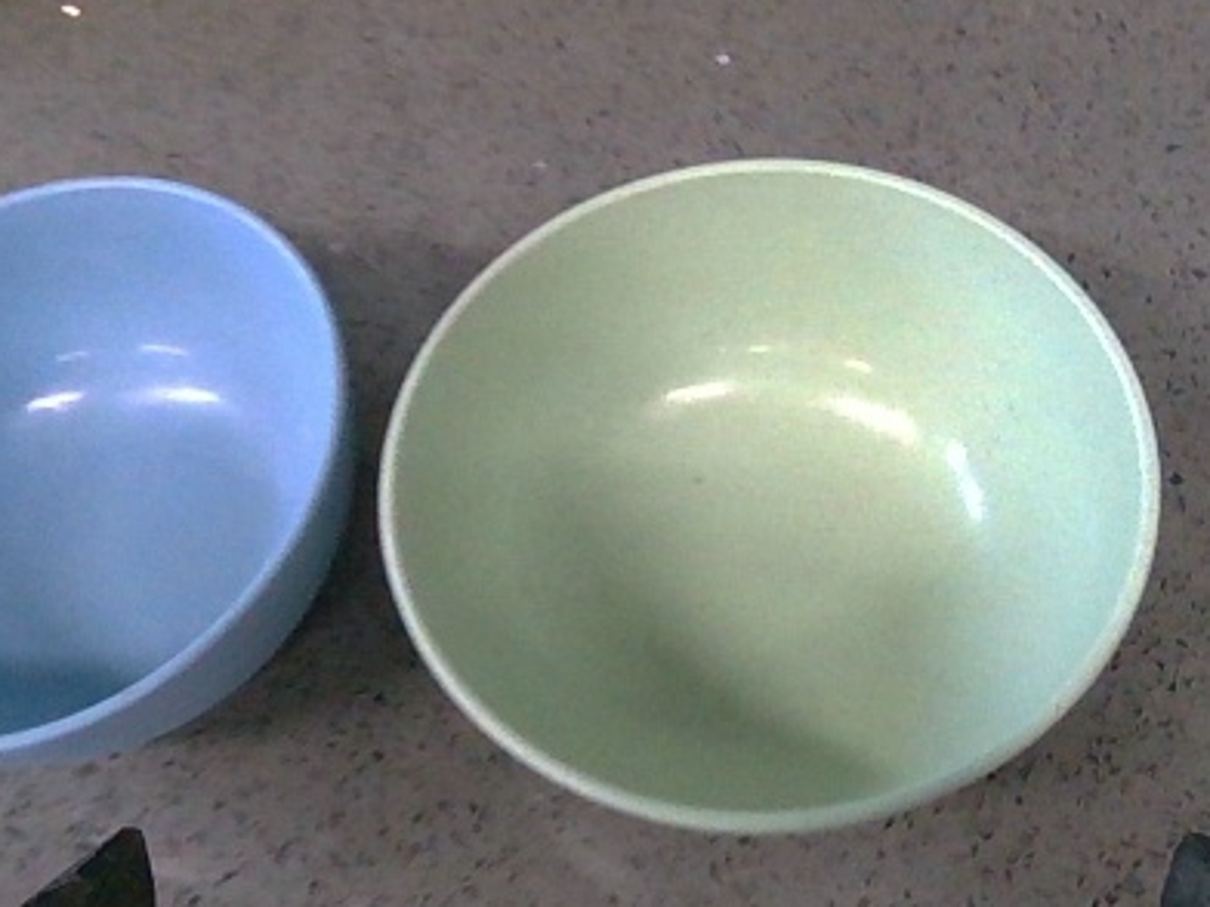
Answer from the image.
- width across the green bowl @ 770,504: 5.1 in.
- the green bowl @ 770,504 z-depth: 10.6 in.
